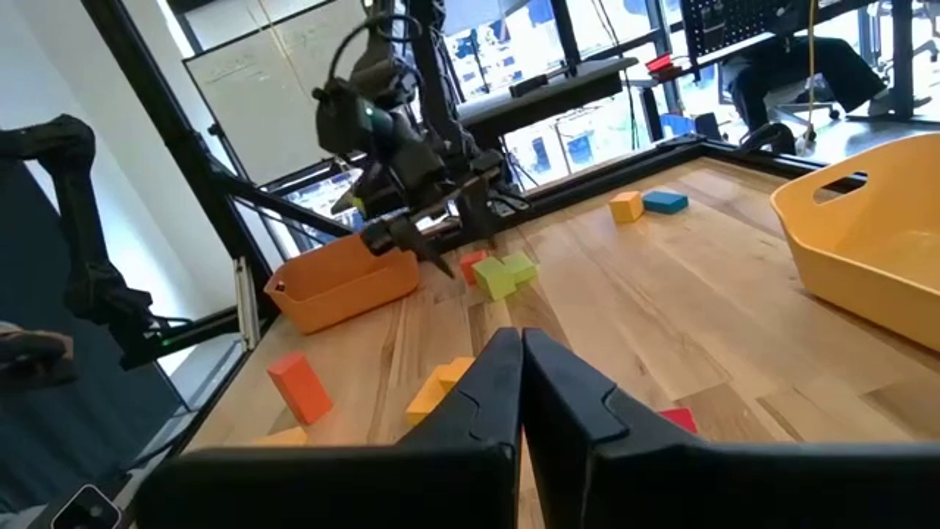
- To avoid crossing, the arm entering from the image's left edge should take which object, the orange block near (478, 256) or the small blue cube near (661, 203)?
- The orange block
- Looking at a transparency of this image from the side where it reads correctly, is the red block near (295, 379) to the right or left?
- Left
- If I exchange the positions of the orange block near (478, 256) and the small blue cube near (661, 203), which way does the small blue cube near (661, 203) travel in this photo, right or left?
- Left
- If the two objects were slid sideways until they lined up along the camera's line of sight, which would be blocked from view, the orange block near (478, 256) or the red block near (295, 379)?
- The orange block
